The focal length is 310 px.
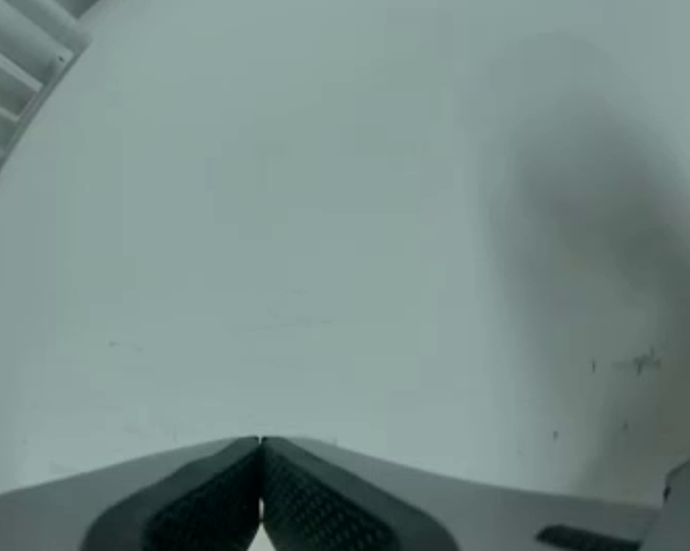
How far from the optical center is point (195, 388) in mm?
276

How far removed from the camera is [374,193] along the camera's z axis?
292 mm

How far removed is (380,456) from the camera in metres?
0.231

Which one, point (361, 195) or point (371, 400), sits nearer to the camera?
point (371, 400)

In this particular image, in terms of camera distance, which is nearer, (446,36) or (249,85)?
(446,36)

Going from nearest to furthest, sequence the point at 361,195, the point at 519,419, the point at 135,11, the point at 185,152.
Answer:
the point at 519,419 → the point at 361,195 → the point at 185,152 → the point at 135,11

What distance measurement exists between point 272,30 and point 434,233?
39.5cm

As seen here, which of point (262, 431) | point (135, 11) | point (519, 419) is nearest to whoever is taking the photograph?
point (519, 419)

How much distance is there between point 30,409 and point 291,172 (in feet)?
1.849

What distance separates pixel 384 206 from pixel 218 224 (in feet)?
0.579

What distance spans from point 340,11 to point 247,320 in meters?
0.435

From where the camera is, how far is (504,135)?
0.919ft

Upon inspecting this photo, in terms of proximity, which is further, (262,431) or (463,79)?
(463,79)

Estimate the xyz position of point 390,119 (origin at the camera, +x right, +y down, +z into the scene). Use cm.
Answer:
(5.1, -15.8, 30.9)

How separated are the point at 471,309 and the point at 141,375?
0.339m

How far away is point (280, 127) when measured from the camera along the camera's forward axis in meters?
0.338

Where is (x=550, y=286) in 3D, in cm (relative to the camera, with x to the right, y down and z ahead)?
(16.4, 0.8, 24.1)

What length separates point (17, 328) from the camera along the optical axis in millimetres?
378

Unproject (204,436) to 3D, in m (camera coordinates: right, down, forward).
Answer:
(-0.130, 0.159, 0.260)

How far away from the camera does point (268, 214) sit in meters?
0.310

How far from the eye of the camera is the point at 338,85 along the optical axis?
33.5 centimetres

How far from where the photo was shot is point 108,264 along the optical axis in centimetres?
35.1

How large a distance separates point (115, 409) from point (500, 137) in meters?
0.508
